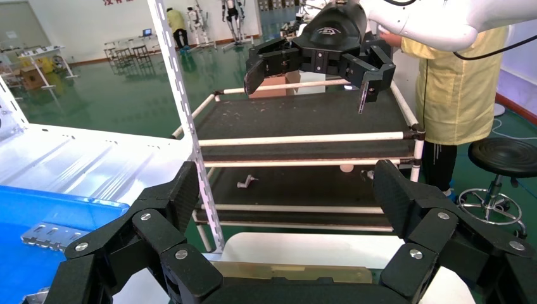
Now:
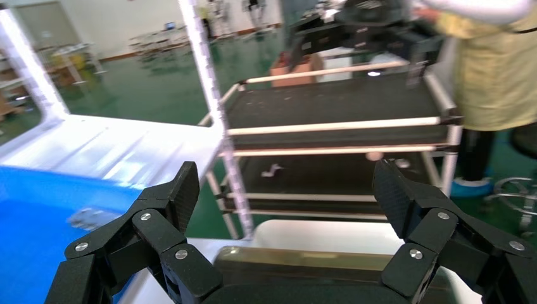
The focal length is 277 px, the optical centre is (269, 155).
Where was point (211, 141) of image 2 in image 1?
[181, 153]
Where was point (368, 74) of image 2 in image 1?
[343, 87]
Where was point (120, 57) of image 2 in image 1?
[93, 61]
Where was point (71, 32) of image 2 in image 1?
[41, 34]
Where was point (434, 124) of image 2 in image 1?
[400, 138]
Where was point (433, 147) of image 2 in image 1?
[399, 160]
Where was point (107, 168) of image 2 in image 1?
[69, 181]
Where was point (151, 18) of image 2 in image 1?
[128, 24]
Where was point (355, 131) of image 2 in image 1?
[327, 144]
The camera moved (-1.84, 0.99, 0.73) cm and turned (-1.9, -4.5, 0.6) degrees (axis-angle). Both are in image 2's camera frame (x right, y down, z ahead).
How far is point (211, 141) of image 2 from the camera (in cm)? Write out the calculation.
Same point in image 1: (181, 153)
Lens distortion: small
Corrected for the turn = (181, 153) rotated by (1.9, 4.5, -0.6) degrees = (204, 145)
Shift in x = 204 − 211 = -7 px, too small to triangulate
Depth ≈ 65.4 cm
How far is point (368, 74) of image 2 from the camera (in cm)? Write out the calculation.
Same point in image 1: (343, 87)
Lens distortion: small
Corrected for the turn = (343, 87) rotated by (1.9, 4.5, -0.6) degrees = (367, 74)
Shift in x = 367 − 368 = -1 px, too small to triangulate
Depth ≈ 155.8 cm
